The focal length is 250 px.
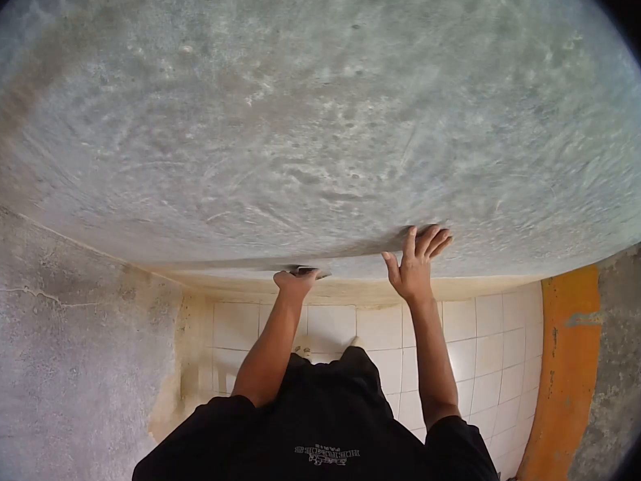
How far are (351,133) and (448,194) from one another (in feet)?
0.472

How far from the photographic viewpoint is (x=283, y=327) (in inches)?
19.38

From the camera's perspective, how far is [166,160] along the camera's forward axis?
0.197m

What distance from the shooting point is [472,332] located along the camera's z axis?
4.933ft

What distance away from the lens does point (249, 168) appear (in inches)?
8.72

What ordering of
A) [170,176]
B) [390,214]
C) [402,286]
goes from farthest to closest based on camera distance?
[402,286]
[390,214]
[170,176]

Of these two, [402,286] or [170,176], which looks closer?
[170,176]

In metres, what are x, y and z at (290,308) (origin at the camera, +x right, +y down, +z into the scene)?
(-0.063, 0.145, 0.516)

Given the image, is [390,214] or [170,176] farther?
[390,214]

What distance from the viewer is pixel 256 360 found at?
43.2cm

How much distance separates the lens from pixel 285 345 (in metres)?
0.471

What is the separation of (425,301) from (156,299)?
105.5 centimetres

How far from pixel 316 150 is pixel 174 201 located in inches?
8.02

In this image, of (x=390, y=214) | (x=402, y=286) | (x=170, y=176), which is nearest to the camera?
(x=170, y=176)

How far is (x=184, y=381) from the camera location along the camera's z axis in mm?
1082

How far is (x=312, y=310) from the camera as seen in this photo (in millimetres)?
1514

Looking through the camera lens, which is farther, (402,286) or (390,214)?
(402,286)

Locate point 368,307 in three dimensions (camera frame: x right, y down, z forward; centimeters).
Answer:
(31.3, 42.8, 155.4)

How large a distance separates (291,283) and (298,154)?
0.383 meters

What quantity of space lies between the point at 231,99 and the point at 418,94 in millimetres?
122

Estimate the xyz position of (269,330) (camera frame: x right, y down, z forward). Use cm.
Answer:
(-10.5, 18.7, 48.8)

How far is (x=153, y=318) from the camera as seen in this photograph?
897 millimetres

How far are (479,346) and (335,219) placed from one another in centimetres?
180.1
